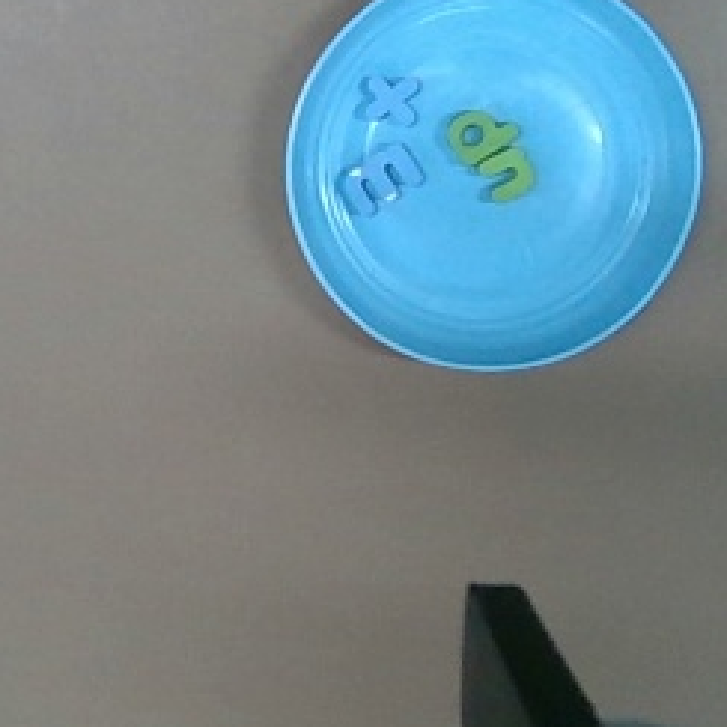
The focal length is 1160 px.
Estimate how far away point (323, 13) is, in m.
0.585
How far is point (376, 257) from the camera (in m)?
0.588
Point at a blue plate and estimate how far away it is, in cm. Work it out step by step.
Location: (493, 156)
Opposite edges: (287, 166), (701, 166)
Size in the image = 701 − 287 = 414 px
Real size ≈ 20.0 cm
Distance = focal length × real size ÷ size in the image = 1160 × 20.0 ÷ 414 = 56.0 cm
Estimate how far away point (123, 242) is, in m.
0.604
